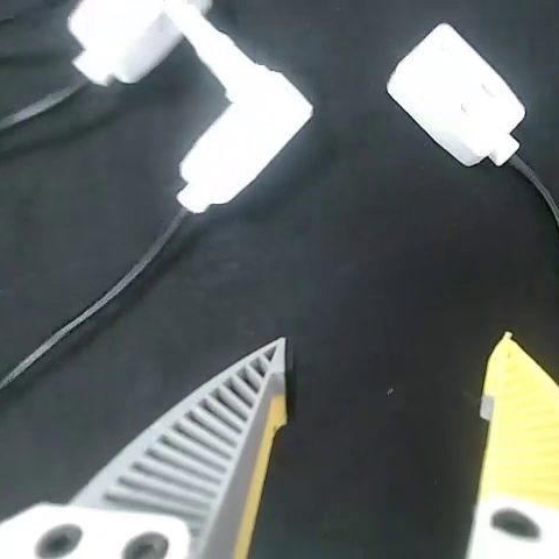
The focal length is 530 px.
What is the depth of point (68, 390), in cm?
20.5
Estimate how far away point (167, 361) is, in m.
0.209
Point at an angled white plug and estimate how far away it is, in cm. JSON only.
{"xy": [243, 131], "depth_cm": 18.7}
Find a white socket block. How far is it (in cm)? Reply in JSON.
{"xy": [458, 79], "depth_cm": 20.8}
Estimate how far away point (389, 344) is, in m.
0.217
